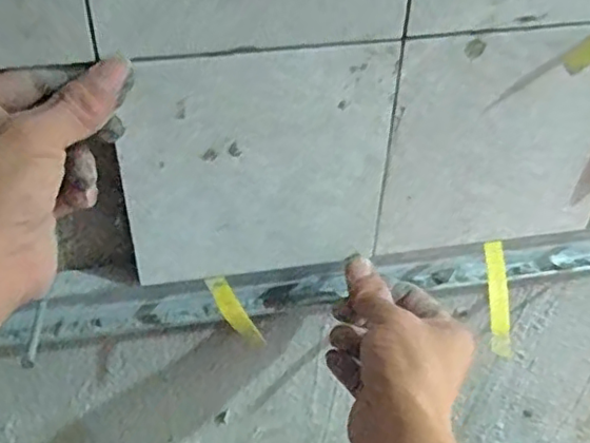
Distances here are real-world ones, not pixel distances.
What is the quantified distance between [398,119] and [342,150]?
0.113ft

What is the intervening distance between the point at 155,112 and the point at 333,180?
0.112m

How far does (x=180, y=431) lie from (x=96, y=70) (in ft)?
1.181

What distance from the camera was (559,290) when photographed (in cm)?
52.7

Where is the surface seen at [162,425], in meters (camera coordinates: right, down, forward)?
(-0.111, 0.172, 0.543)

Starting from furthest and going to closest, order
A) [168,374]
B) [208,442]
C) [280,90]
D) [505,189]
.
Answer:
[208,442] > [168,374] > [505,189] > [280,90]

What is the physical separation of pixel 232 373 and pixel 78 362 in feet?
0.394

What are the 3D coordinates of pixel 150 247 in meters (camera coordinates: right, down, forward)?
(-0.085, 0.015, 0.379)

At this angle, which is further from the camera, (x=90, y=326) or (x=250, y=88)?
(x=90, y=326)

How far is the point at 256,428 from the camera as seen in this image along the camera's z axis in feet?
1.877

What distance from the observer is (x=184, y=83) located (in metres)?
0.315

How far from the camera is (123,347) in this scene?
1.543ft

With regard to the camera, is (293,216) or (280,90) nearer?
(280,90)

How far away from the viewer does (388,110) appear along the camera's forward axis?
0.351m

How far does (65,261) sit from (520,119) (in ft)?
0.940

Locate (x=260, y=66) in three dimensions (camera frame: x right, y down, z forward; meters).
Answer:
(-0.017, -0.076, 0.319)

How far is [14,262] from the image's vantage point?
10.44 inches

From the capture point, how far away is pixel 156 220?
14.51 inches

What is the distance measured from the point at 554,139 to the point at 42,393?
39.7 centimetres

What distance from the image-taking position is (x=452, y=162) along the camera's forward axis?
0.387m

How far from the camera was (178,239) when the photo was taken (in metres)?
0.381

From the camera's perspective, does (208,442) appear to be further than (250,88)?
Yes

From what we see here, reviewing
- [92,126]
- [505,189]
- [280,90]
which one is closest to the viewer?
[92,126]
